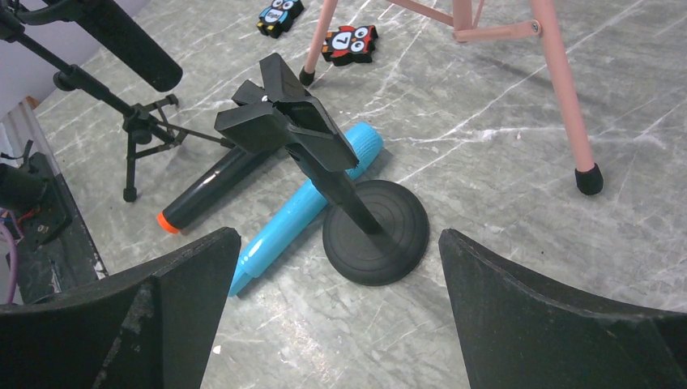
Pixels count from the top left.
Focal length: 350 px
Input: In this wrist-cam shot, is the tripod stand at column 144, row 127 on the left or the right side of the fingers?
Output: left
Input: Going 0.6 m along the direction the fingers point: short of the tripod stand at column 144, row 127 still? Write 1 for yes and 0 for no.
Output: 0
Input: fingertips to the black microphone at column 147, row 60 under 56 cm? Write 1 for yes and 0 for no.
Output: 1
